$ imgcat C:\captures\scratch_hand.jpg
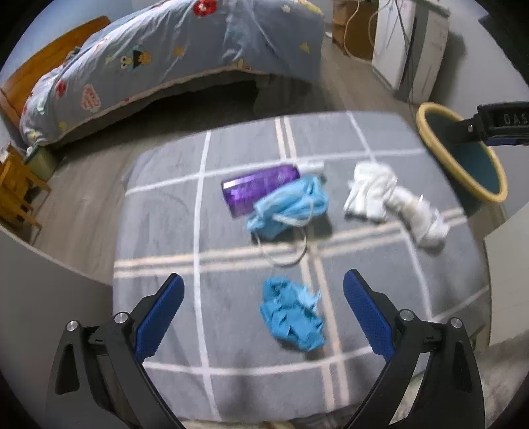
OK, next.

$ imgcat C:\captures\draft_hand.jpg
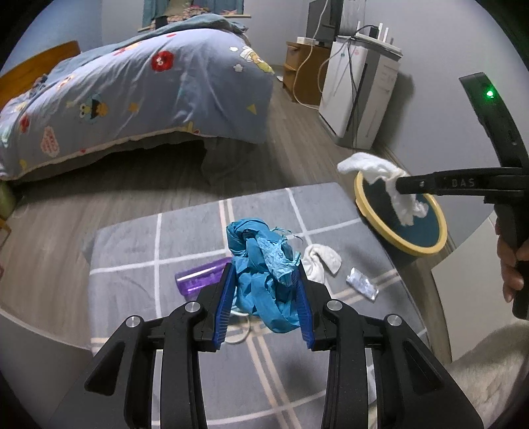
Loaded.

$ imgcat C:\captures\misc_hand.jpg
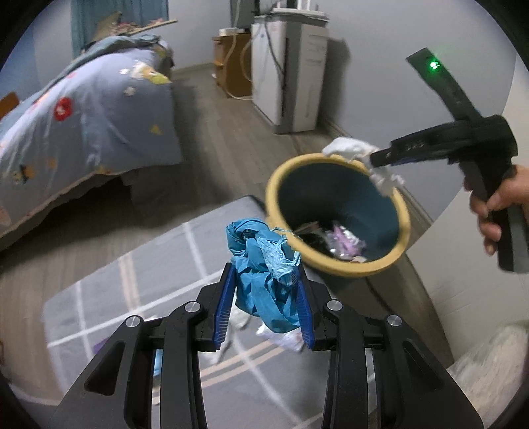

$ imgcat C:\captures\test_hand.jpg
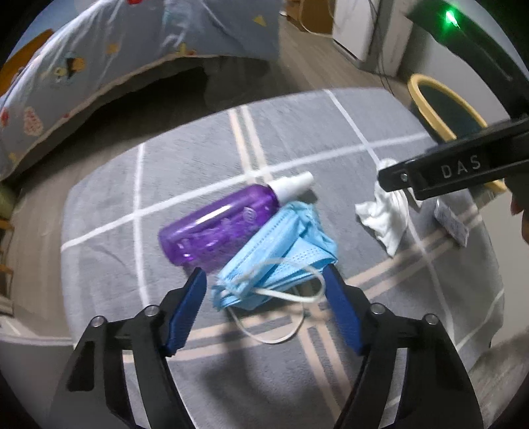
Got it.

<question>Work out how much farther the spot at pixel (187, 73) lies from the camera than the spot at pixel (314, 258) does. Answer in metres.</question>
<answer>Roughly 0.557 metres.</answer>
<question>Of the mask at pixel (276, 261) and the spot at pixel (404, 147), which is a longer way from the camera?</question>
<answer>The spot at pixel (404, 147) is the farther one.</answer>
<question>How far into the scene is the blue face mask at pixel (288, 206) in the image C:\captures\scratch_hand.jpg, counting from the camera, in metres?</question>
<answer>It's 0.209 metres away.</answer>
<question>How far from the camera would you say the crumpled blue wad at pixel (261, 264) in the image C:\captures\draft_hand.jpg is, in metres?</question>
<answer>Around 0.106 metres.</answer>
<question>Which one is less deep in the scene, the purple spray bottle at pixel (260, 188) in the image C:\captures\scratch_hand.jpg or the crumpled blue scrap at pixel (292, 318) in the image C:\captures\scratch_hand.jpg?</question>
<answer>The crumpled blue scrap is in front.</answer>
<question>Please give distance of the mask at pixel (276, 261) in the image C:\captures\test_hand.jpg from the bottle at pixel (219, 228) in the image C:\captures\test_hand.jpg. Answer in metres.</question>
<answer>It comes to 0.045 metres.</answer>
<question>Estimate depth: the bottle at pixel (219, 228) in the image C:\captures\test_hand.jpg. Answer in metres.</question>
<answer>Somewhere near 0.135 metres.</answer>
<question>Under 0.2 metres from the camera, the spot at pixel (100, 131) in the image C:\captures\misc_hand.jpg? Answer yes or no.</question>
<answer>no</answer>
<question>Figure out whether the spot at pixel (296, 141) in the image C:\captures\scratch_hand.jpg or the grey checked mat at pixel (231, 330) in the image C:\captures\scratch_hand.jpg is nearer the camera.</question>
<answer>The grey checked mat at pixel (231, 330) in the image C:\captures\scratch_hand.jpg is nearer the lens.</answer>
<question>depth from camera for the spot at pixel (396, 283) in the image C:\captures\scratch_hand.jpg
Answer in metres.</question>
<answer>I'd estimate 0.178 metres.</answer>
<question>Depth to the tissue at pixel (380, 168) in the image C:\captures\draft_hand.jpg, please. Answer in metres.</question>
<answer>About 0.202 metres.</answer>
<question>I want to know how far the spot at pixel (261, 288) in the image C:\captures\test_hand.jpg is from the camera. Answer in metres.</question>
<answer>Somewhere near 0.117 metres.</answer>
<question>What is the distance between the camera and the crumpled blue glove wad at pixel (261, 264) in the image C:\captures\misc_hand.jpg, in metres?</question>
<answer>The crumpled blue glove wad at pixel (261, 264) in the image C:\captures\misc_hand.jpg sits about 0.108 metres away.</answer>
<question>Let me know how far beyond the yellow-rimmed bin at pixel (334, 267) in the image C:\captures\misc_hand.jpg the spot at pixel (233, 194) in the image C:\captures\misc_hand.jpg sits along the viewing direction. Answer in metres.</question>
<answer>Approximately 0.441 metres.</answer>
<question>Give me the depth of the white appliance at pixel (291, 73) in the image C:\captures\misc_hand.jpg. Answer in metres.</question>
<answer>Maybe 0.701 metres.</answer>
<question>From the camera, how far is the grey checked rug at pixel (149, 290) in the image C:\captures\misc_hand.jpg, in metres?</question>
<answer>About 0.252 metres.</answer>
